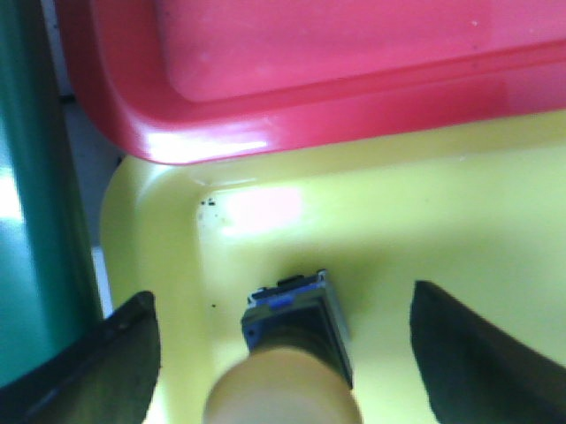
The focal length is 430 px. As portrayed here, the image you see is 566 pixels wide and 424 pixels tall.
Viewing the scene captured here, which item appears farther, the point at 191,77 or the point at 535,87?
the point at 191,77

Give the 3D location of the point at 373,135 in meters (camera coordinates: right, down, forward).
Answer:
(0.029, -0.021, 0.136)

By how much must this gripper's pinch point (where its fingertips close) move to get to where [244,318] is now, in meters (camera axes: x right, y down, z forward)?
(-0.015, 0.007, 0.029)

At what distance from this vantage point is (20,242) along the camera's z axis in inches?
4.46

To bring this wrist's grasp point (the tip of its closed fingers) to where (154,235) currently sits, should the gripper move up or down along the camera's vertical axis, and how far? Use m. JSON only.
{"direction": "up", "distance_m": 0.020}

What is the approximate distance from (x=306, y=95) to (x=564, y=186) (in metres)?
0.101

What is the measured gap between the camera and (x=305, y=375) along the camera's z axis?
10.1 cm

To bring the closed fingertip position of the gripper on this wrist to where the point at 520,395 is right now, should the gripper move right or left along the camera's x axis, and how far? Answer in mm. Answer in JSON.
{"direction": "right", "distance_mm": 34}

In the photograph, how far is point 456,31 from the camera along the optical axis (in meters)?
0.157

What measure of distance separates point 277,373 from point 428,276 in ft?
0.300

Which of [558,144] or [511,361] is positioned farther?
[558,144]

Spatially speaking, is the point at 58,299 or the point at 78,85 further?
the point at 78,85

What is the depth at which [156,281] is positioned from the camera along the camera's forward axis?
0.515ft

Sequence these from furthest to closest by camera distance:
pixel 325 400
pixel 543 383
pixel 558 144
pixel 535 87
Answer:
1. pixel 558 144
2. pixel 535 87
3. pixel 325 400
4. pixel 543 383

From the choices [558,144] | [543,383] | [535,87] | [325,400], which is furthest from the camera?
[558,144]

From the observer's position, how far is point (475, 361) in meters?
0.082

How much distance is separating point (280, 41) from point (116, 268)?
0.102 meters

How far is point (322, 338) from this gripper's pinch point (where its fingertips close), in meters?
0.028

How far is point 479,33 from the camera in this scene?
0.511ft

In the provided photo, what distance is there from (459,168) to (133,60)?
0.408 ft

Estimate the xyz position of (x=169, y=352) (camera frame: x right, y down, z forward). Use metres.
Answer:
(-0.041, 0.055, 0.161)

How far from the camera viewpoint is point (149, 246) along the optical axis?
0.509 feet

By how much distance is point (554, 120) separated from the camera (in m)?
0.136

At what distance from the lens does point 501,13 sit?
6.08 inches

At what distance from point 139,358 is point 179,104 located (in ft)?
0.309

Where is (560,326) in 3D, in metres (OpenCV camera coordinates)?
(0.106, 0.047, 0.166)
